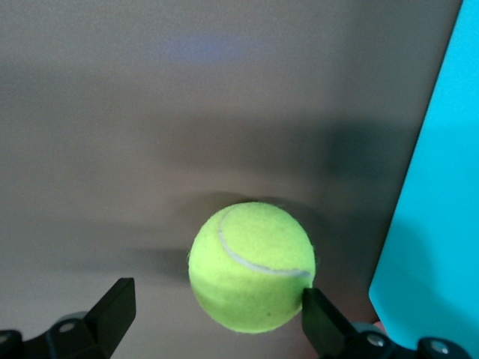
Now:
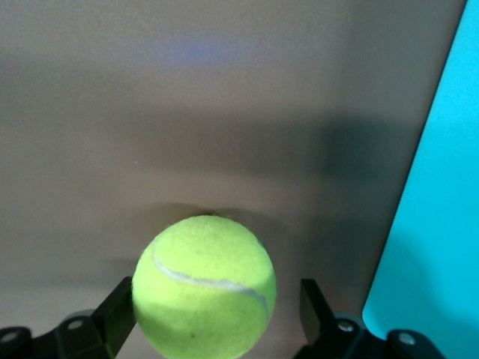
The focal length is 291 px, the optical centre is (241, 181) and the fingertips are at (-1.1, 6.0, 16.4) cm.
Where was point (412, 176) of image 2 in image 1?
[411, 173]
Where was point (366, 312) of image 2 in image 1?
[372, 299]
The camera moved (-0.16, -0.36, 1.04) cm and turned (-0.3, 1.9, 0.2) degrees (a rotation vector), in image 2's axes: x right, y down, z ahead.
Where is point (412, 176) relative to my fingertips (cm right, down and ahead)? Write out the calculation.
Match in image 1: (411, 173)
Lens distortion: small
Corrected for the turn = (411, 173) rotated by (0.3, -1.9, -0.2) degrees = (398, 171)
Disparity in x = 398 − 412 = -14 px
Pixels from centre = 398 − 241 = 157 px
Depth = (focal length × move right − pixels from centre × move ahead) / disparity = (291 × (-0.16) − 157 × 1.04) / (-14) = (-46.56 − 163.28) / (-14) = -209.84 / (-14) = 15.0 cm
Right of the camera = (x − centre x) × depth / focal length = (412 − 241) × 15.0 / 291 = 8.8 cm
Down from the camera = (y − centre y) × depth / focal length = (176 − 181) × 15.0 / 291 = -0.3 cm
From the fingertips = (right, down, depth) − fingertips = (8.8, -0.3, 15.0) − (-1.1, 6.0, 16.4) = (9.9, -6.3, -1.4) cm
Between the fingers? no
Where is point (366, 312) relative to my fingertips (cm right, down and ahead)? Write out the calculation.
Match in image 1: (372, 299)
Lens distortion: small, but the parallax is too slight for a reliable depth
Depth ≈ 18.8 cm
Right of the camera ≈ 8.2 cm
Down from the camera ≈ 8.6 cm
From the fingertips = (right, down, depth) − fingertips = (8.2, 8.6, 18.8) − (-1.1, 6.0, 16.4) = (9.3, 2.6, 2.4) cm
Between the fingers? no
